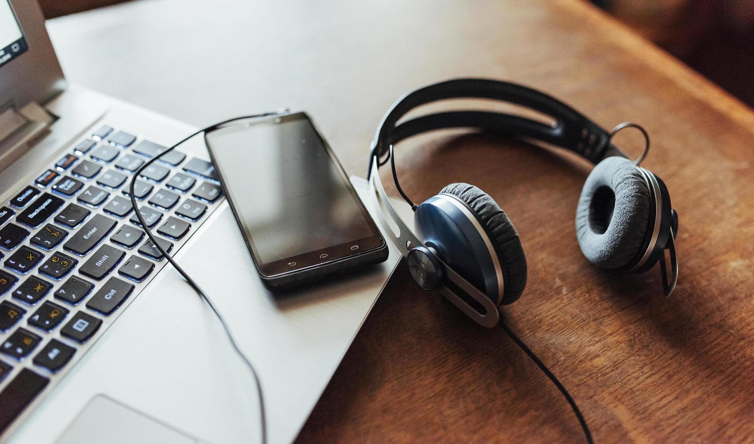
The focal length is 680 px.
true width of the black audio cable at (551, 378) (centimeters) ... 0.3
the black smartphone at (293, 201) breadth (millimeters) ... 73
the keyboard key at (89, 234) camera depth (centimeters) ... 38.6
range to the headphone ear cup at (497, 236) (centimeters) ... 35.4
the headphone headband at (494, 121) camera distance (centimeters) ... 51.2
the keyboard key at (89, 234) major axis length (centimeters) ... 3.0
